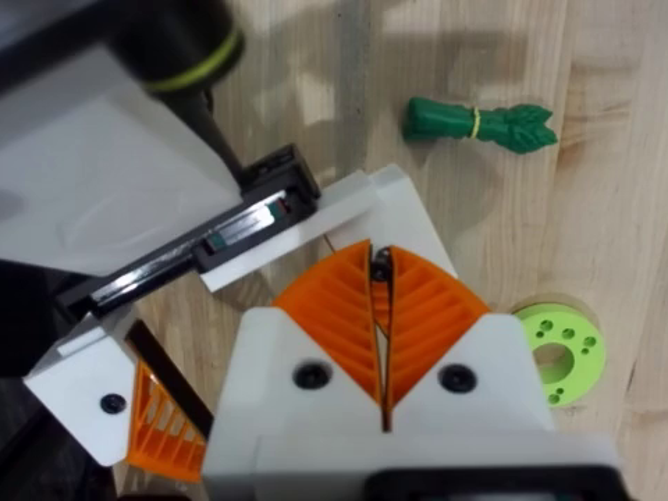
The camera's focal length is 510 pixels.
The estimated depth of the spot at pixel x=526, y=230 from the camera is 374 millimetres.
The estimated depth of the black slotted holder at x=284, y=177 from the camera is 180 millimetres.
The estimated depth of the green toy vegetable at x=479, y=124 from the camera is 330 millimetres.
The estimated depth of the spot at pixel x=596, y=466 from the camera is 95 millimetres.
